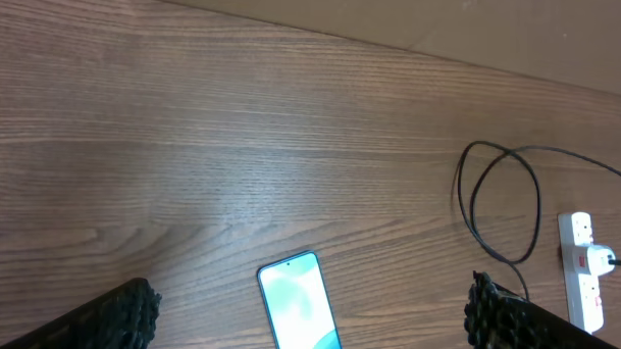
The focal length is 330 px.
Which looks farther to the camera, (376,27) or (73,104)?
(376,27)

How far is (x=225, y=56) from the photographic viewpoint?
0.402 metres

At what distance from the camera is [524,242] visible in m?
0.564

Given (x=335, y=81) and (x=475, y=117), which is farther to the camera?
(x=475, y=117)

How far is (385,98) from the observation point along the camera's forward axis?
0.485 m

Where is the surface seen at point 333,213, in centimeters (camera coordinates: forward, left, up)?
(43.2, -3.1, -5.1)

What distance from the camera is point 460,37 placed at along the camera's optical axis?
0.478 metres

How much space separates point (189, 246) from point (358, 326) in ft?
0.777

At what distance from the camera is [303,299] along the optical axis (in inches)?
15.47

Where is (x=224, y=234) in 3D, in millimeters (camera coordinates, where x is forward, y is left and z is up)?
(377, 97, -68)

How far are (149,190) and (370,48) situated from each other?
0.354m

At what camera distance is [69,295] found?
0.317 metres

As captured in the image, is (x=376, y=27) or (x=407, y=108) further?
(x=407, y=108)

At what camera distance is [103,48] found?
0.353 meters

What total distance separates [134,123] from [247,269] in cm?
20.2

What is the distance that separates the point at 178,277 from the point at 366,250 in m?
0.234

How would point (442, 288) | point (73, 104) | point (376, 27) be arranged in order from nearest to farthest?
point (73, 104) < point (376, 27) < point (442, 288)

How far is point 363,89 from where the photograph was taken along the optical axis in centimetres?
47.2

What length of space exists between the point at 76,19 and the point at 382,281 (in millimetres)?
470

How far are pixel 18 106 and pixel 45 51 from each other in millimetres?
61

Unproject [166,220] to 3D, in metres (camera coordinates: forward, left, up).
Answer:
(0.356, 0.154, -0.050)

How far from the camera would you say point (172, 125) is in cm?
37.0

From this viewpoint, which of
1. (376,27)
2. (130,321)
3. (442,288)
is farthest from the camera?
(442,288)
